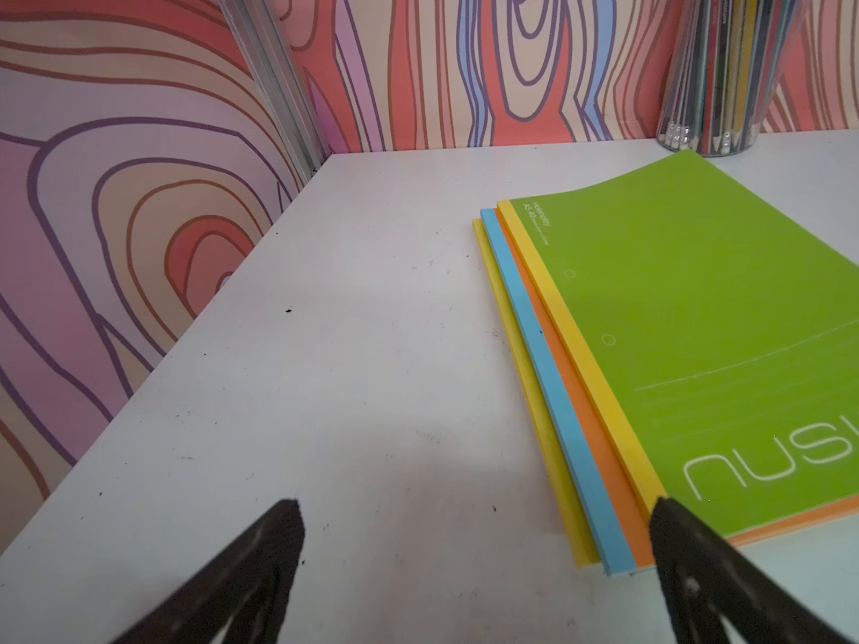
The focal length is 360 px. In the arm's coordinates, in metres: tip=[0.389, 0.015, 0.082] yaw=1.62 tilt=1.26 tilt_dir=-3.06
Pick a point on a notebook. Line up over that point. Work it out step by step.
Notebook: at (737, 334)
Where the gripper would land: (489, 583)
Offset right in the picture ≈ 0.121 m
Offset up in the picture ≈ 0.083 m
Picture right, in the arm's axes = (cos(yaw), sin(yaw)) = (cos(1.62), sin(1.62)) = (-0.049, 0.999)
Picture up, in the arm's axes = (-sin(yaw), cos(yaw)) = (-0.999, -0.049)
Move = offset right * picture right + offset up * picture up = 0.121 * (-0.049, 0.999) + 0.083 * (-0.999, -0.049) = (-0.089, 0.117) m
Target = tip + move = (0.389, 0.015) + (-0.089, 0.117) = (0.300, 0.132) m
Distance to move = sqrt((-0.089)^2 + 0.117^2) = 0.147 m
Lined up already (within 0.02 m)? 0.147 >= 0.02, so no
